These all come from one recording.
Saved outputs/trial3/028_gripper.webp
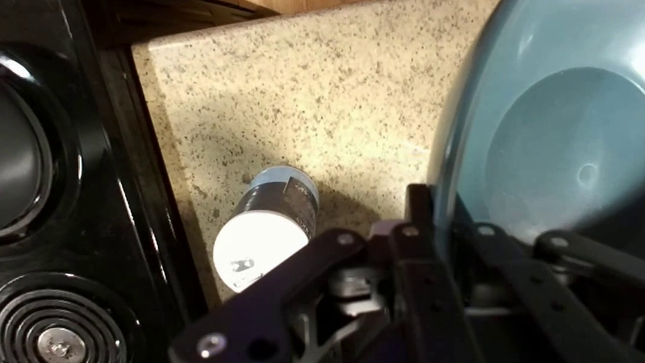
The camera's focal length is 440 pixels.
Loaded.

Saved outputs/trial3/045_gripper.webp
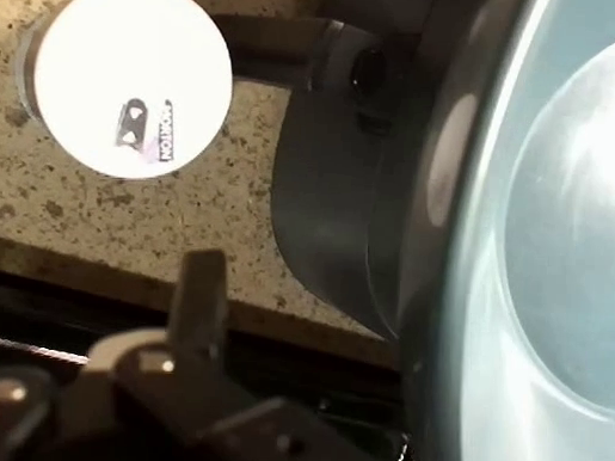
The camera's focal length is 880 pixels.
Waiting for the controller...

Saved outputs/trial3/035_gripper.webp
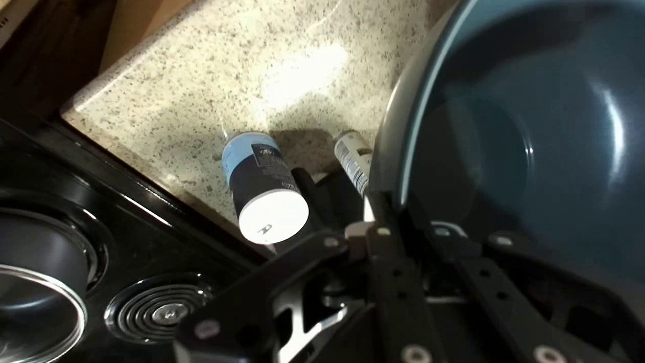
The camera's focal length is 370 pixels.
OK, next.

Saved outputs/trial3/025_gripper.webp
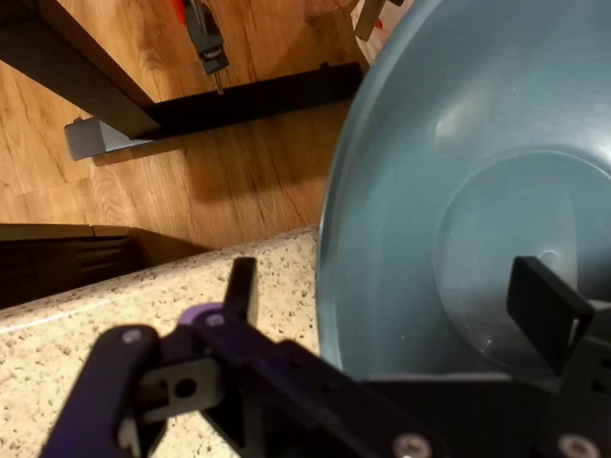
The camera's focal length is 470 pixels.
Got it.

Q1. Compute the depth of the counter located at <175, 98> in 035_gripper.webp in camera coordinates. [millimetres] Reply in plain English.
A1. It's 465 millimeters away.

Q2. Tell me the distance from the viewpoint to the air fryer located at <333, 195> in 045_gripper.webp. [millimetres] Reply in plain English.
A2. 449 millimeters or so.

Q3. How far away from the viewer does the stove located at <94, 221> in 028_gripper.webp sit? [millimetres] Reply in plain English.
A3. Approximately 484 millimeters.

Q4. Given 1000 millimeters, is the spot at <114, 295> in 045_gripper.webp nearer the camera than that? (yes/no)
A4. yes

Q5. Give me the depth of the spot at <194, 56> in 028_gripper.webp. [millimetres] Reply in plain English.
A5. 480 millimeters from the camera.

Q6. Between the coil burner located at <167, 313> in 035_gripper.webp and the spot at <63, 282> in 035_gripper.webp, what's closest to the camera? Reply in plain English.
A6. The nearer one is the spot at <63, 282> in 035_gripper.webp.

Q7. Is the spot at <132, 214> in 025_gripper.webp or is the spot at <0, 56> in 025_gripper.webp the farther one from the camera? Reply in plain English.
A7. The spot at <132, 214> in 025_gripper.webp.

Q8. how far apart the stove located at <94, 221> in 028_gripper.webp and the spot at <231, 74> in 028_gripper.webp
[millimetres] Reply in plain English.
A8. Estimated: 212 millimeters.

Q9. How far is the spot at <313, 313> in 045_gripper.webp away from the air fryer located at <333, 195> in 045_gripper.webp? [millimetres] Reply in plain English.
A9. 145 millimeters or so.

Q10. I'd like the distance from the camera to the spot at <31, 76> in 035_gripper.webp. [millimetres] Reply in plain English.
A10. The depth is 441 millimeters.

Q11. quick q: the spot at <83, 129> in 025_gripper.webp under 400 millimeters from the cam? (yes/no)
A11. no

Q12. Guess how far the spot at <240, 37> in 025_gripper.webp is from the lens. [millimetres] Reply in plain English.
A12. Estimated at 1075 millimeters.

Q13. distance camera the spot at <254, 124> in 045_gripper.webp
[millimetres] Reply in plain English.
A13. Its depth is about 539 millimeters.

